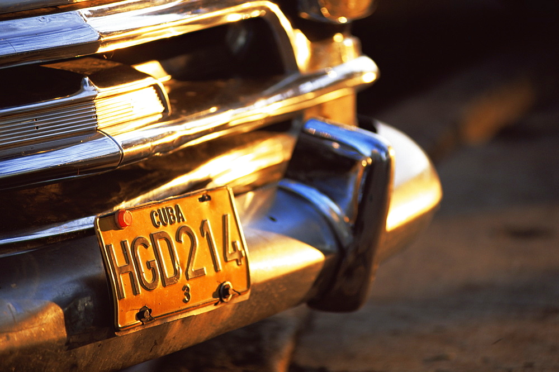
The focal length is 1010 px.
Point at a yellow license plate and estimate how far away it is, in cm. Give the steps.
Pixel: (174, 257)
Opposite edges: (108, 279), (242, 236)
Size in the image = √((242 − 108)² + (279 − 236)²) = 141 px
True size ≈ 19.6 cm
Distance from the camera = focal length × true size ÷ size in the image = 1010 × 19.6 ÷ 141 = 140.4 cm
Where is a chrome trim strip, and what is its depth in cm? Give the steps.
Pixel: (248, 110)
Opposite edges: (125, 150), (375, 67)
Size in the image = √((375 − 125)² + (150 − 67)²) = 263 px
True size ≈ 42.0 cm
Distance from the camera = focal length × true size ÷ size in the image = 1010 × 42.0 ÷ 263 = 161.3 cm
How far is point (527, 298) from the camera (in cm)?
209.9
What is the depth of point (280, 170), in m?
1.720
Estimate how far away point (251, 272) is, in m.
1.500
